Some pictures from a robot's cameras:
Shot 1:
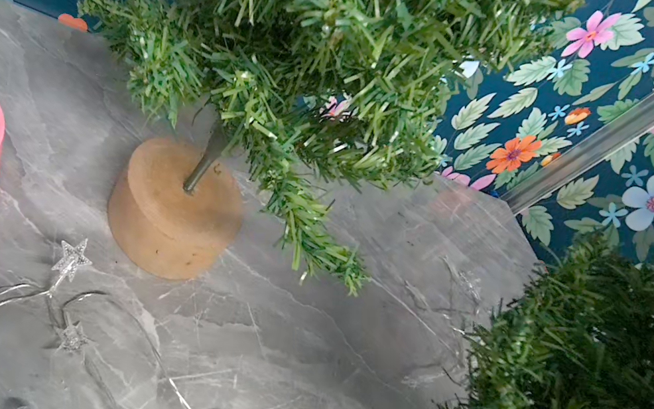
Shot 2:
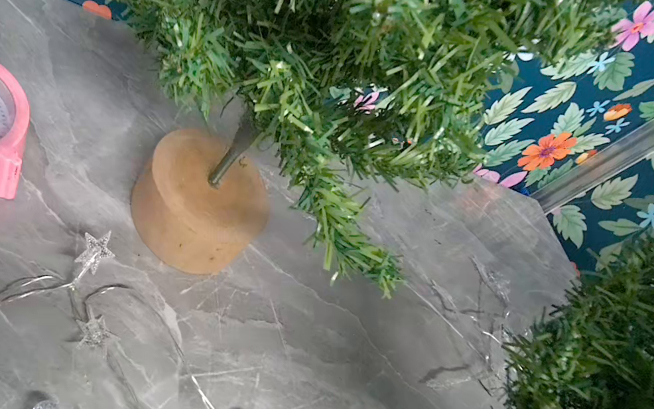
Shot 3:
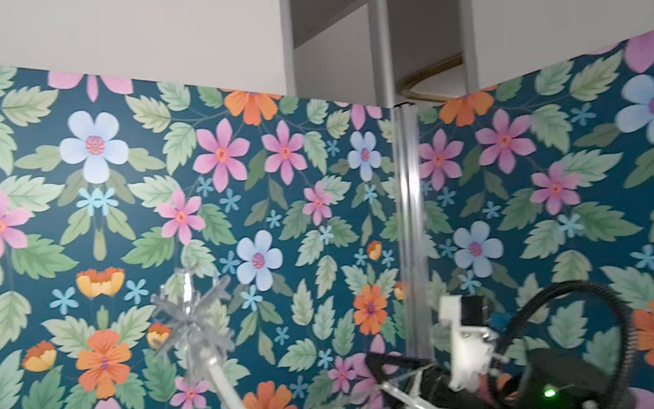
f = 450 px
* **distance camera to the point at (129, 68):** 69.0 cm
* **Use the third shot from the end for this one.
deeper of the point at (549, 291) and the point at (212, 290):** the point at (212, 290)
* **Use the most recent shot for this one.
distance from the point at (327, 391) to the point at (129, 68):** 61.4 cm
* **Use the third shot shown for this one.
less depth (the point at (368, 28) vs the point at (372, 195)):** the point at (372, 195)
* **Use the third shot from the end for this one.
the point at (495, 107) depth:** 79.2 cm
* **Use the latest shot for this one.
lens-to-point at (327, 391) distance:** 77.8 cm
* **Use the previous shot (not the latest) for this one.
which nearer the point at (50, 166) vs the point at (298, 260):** the point at (50, 166)
